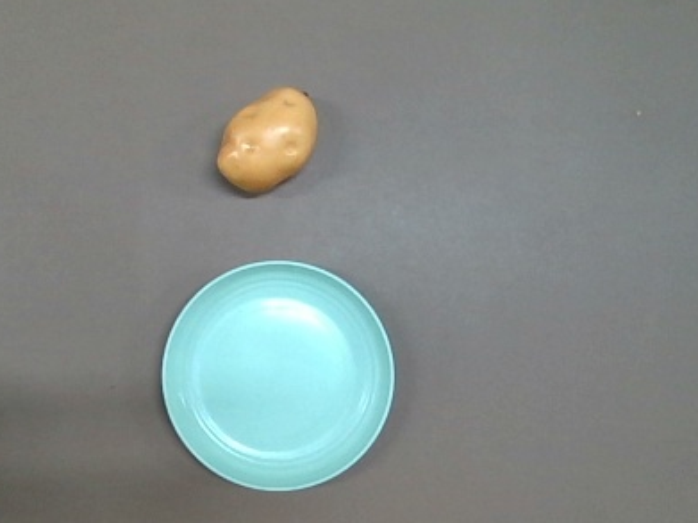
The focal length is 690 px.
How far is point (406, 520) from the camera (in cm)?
62.0
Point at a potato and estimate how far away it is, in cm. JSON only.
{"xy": [270, 136], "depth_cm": 54.0}
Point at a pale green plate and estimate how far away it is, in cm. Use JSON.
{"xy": [279, 372], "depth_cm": 60.2}
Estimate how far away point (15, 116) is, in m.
0.594
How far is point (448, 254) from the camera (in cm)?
60.1
